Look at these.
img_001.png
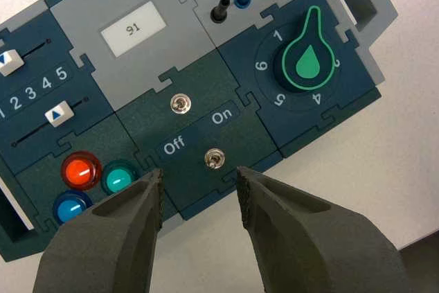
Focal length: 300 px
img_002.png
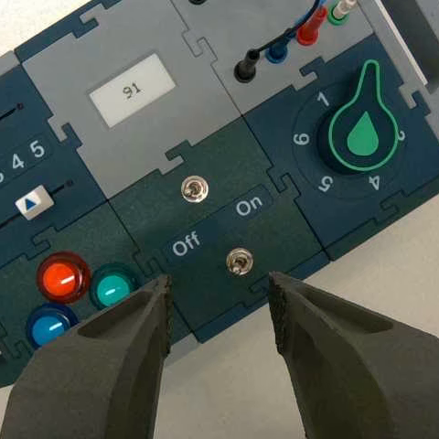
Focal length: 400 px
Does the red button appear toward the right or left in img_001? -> left
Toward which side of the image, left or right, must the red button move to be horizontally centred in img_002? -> right
